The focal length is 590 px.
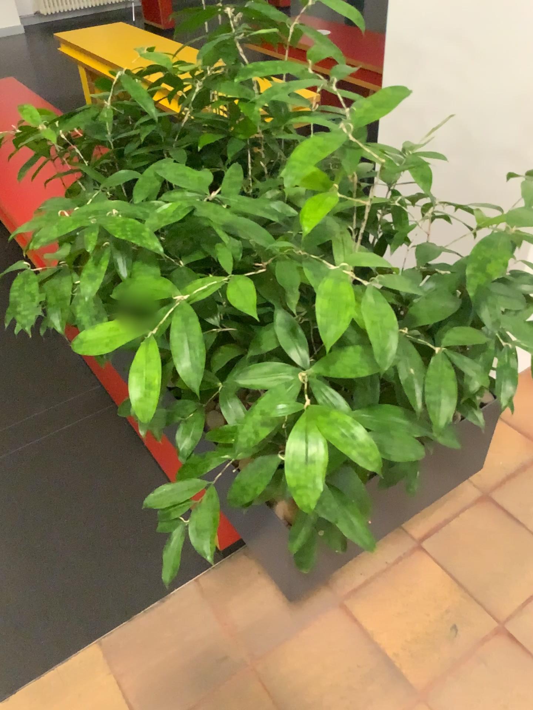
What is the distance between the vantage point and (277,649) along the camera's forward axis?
127 centimetres

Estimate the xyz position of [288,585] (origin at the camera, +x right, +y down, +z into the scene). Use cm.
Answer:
(4, 42, 103)

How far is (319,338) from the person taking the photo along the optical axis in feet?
2.71

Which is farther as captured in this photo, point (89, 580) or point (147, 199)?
point (89, 580)

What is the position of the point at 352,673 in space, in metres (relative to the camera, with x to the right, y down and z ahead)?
(0.18, 0.68, 1.23)

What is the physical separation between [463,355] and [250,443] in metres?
0.31

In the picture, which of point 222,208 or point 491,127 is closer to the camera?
point 222,208

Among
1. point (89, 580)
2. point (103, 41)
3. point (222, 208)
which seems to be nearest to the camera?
point (222, 208)

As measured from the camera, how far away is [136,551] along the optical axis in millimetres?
1475

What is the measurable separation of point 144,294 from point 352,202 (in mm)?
297

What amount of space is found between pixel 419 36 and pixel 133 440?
136 centimetres

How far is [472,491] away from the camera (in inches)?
62.1

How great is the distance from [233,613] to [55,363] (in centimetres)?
110

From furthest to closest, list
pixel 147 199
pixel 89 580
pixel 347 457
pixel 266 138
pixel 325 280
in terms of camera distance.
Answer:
pixel 89 580 > pixel 266 138 > pixel 147 199 > pixel 325 280 > pixel 347 457

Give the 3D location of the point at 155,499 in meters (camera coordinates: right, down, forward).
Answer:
(-0.14, 0.19, 0.75)

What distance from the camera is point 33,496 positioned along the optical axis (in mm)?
1612

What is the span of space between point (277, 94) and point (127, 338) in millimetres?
366

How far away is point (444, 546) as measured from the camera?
4.74ft

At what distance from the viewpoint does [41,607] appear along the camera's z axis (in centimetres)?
137

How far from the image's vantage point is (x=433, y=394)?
71 cm

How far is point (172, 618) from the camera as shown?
133cm

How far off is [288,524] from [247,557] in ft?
2.10
